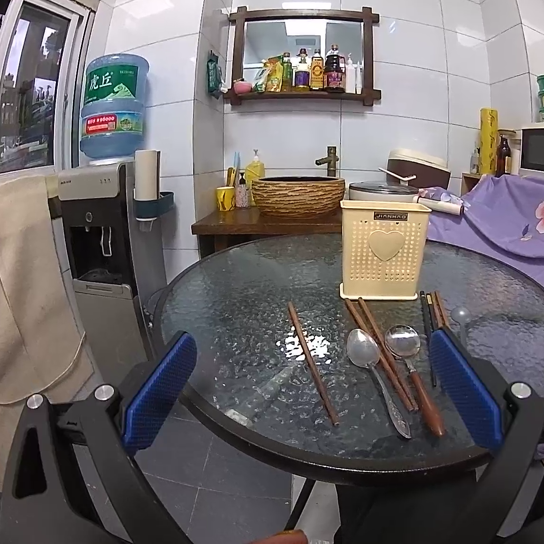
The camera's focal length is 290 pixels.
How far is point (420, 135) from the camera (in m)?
1.394
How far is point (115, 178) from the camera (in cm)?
74.4
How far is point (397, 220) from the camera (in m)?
0.435
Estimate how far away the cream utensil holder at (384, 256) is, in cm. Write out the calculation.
Physical span ~ 13.3 cm
Edges: (342, 249), (423, 251)
Apparent span = sqrt((423 - 342)**2 + (251 - 249)**2) = 81 px
Distance from the camera = focal length * physical span / apparent span = 290 * 13.3 / 81 = 47.6 cm
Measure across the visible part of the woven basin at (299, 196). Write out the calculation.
Physical span ~ 35.6 cm
Edges: (253, 198), (343, 198)
Apparent span = 343 - 253 = 90 px
